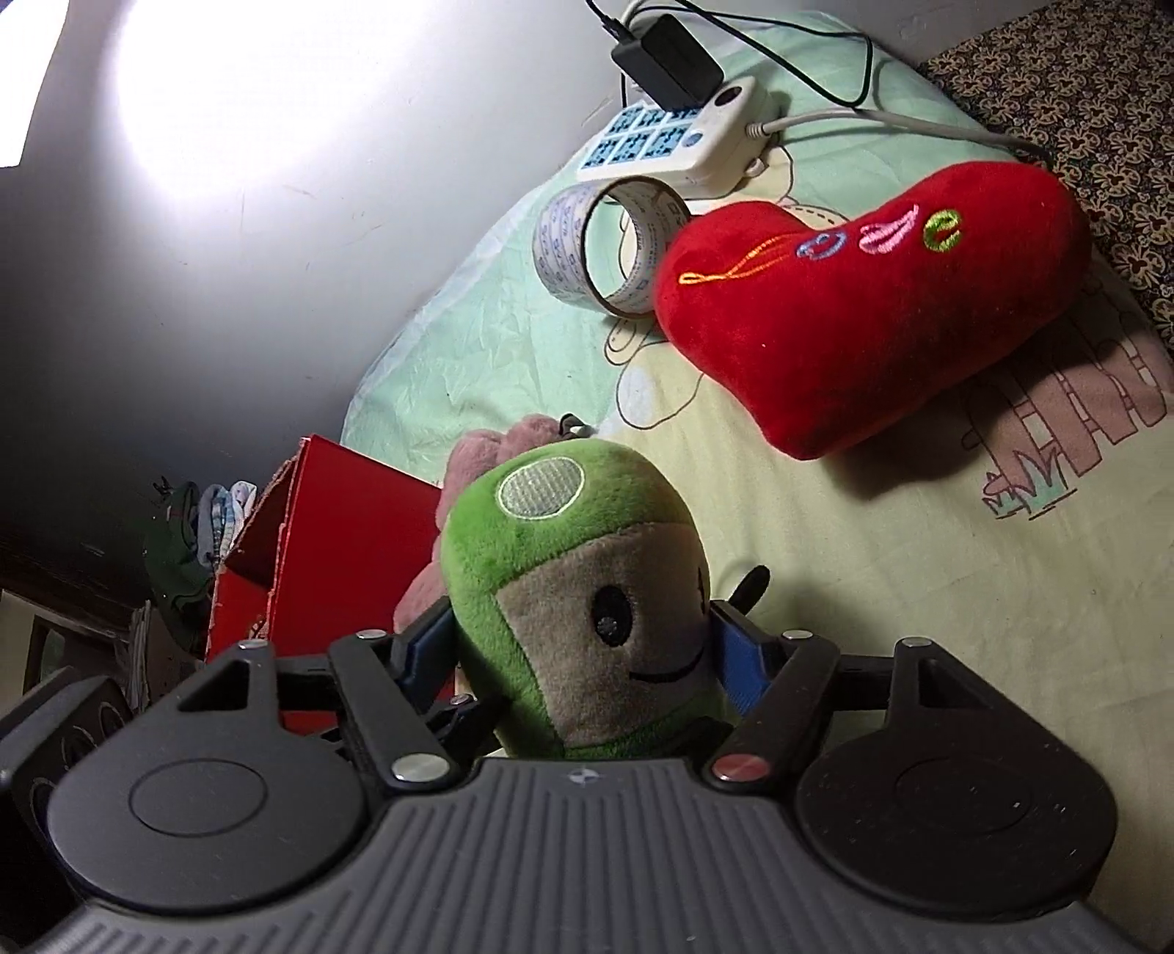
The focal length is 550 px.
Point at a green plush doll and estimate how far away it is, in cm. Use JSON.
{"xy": [572, 558], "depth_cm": 11.1}
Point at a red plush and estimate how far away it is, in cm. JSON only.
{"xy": [833, 332], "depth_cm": 15.2}
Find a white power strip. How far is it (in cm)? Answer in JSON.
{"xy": [698, 150], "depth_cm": 28.1}
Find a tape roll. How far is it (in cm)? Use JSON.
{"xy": [658, 213], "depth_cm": 30.5}
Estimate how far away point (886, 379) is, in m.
0.151
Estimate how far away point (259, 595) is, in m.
0.505
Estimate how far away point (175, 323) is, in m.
0.606
